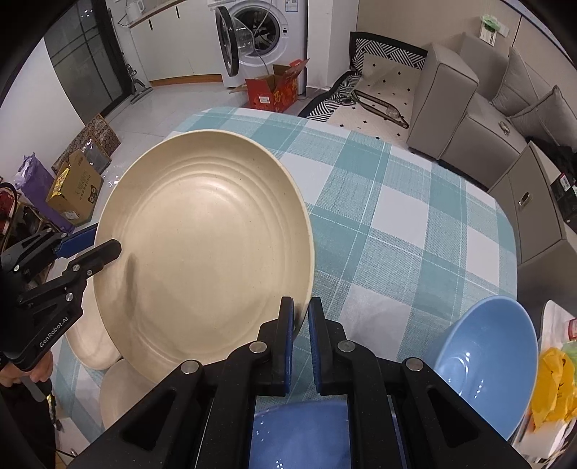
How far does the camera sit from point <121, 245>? About 156 millimetres.
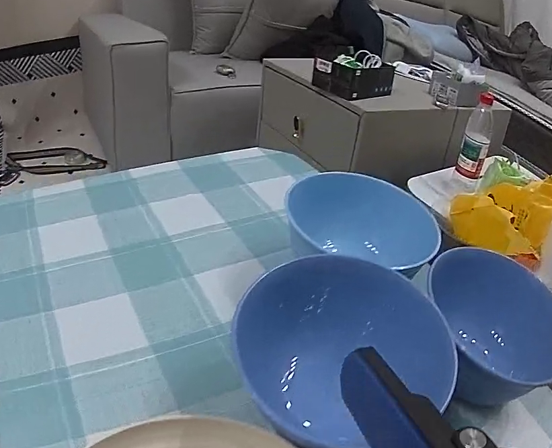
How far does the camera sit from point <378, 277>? About 340 millimetres.
